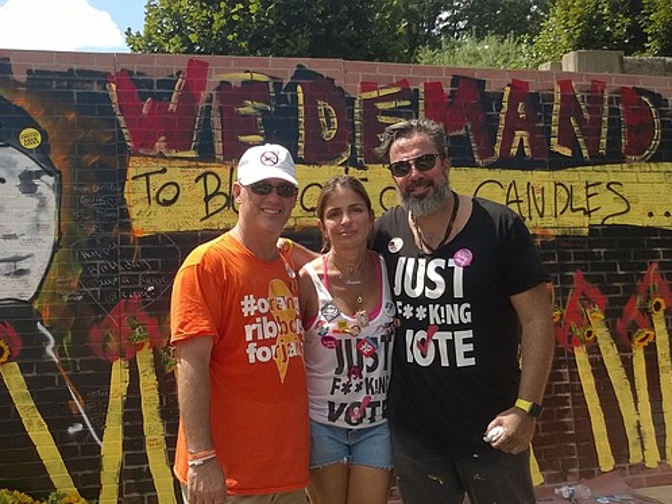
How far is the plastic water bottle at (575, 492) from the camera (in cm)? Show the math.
Opposite edges: (556, 494), (591, 490)
Physical size: about 24.0 cm
Size in pixels = sqrt((591 - 556)^2 + (494 - 490)^2) = 35 px
Focal length: about 670 px
Depth = focal length * physical size / size in pixels = 670 * 24.0 / 35 = 459.4 cm
